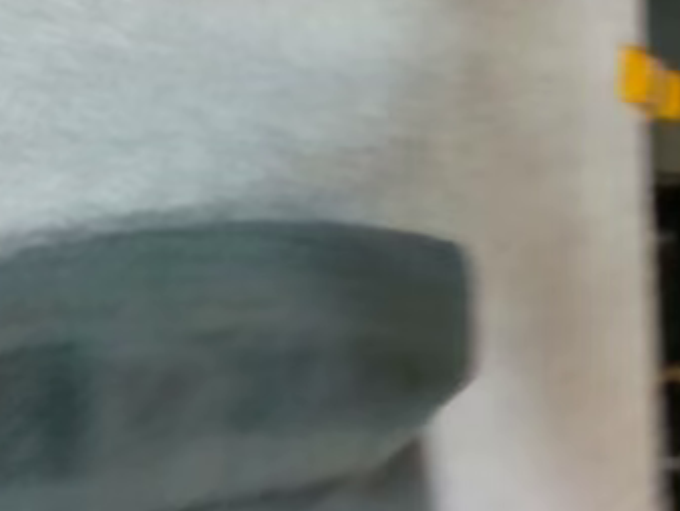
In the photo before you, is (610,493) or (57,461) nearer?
(57,461)

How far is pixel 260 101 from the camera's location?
1.088 feet

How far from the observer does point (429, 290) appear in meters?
0.398

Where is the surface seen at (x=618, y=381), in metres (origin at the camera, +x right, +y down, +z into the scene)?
(0.133, 0.060, 0.579)

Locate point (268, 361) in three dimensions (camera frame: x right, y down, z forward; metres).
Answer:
(-0.019, 0.028, 0.330)

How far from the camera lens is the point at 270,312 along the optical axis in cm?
32.6

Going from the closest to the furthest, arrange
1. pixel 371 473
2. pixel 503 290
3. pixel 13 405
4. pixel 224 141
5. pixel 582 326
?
pixel 13 405 → pixel 224 141 → pixel 371 473 → pixel 503 290 → pixel 582 326

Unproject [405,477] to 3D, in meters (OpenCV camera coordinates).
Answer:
(0.022, 0.074, 0.409)

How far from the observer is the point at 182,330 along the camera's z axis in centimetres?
29.9

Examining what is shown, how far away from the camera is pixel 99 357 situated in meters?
0.280

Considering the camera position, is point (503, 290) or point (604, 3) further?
point (604, 3)

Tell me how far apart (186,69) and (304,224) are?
2.27 inches

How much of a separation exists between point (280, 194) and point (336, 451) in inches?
3.16

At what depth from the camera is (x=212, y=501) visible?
12.67 inches

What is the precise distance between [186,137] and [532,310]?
0.728 feet

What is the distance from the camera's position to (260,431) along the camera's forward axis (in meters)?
0.333

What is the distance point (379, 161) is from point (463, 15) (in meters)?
0.075

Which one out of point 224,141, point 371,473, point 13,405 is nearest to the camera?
point 13,405

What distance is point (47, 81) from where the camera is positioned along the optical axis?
0.880ft

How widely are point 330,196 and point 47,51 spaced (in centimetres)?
11.6

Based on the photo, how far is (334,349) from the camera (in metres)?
0.355

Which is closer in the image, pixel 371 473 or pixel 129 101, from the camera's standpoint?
pixel 129 101

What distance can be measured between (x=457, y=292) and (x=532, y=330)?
86 millimetres
